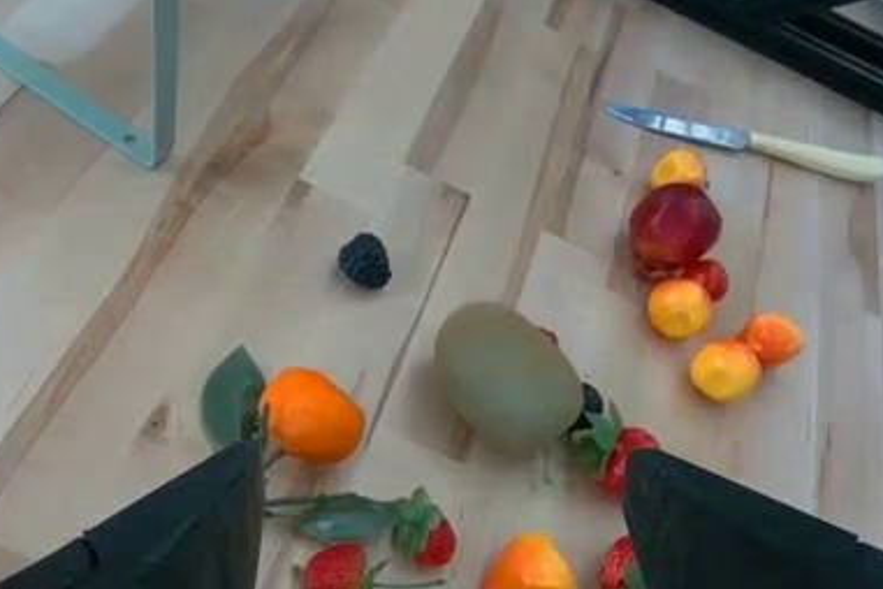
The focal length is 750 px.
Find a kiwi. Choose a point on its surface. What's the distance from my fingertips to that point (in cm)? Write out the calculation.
Where the fingertips would meet: at (449, 477), depth ≈ 11.0 cm
Kiwi: at (508, 381), depth ≈ 31.7 cm
Ahead = object depth - fingertip depth = 31.7 - 11.0 = 20.7 cm
Right of the fingertips ≈ 4.4 cm
Down from the fingertips ≈ -0.4 cm
Distance = √(ahead² + right² + down²) = √(20.7² + 4.4² + (-0.4)²) = 21.2 cm
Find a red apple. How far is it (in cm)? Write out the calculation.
Pixel: (675, 214)
Edges: (632, 249), (712, 203)
Size in pixels = √((712 - 632)² + (249 - 203)²) = 92 px
Physical size ≈ 4.9 cm
Distance = focal length · physical size / size in pixels = 750 · 4.9 / 92 = 39.9 cm
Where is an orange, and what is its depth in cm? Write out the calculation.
Pixel: (314, 411)
Edges: (273, 380), (348, 455)
Size in pixels = √((348 - 273)² + (455 - 380)²) = 106 px
Physical size ≈ 4.1 cm
Distance = focal length · physical size / size in pixels = 750 · 4.1 / 106 = 29.0 cm
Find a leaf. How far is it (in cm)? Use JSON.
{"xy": [237, 381], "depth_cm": 32.1}
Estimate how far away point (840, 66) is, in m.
0.569
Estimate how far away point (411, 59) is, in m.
0.464
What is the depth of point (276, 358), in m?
0.337
